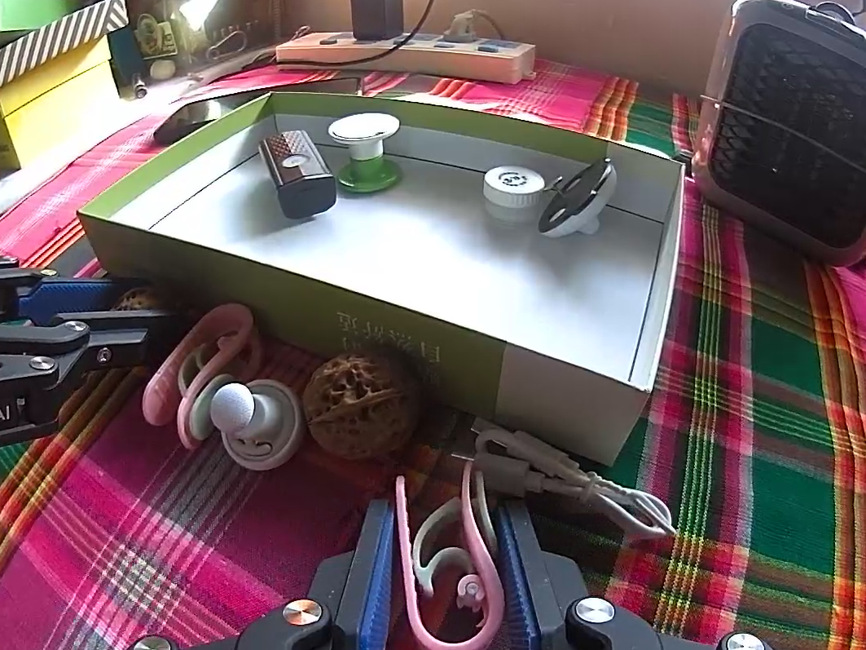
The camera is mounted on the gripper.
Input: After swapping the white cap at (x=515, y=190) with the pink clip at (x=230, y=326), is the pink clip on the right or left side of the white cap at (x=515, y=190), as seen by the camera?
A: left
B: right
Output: B: right
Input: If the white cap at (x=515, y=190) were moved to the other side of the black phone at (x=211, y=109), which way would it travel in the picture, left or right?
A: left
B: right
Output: A: left
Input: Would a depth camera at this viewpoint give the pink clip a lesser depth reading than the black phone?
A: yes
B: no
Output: A: yes
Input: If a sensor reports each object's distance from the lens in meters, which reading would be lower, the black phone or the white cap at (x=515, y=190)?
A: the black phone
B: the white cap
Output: B: the white cap
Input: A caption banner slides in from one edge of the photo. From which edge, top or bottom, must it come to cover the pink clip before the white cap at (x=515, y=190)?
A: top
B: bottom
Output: B: bottom
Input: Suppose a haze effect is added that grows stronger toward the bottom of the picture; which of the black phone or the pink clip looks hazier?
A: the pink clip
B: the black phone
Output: A: the pink clip
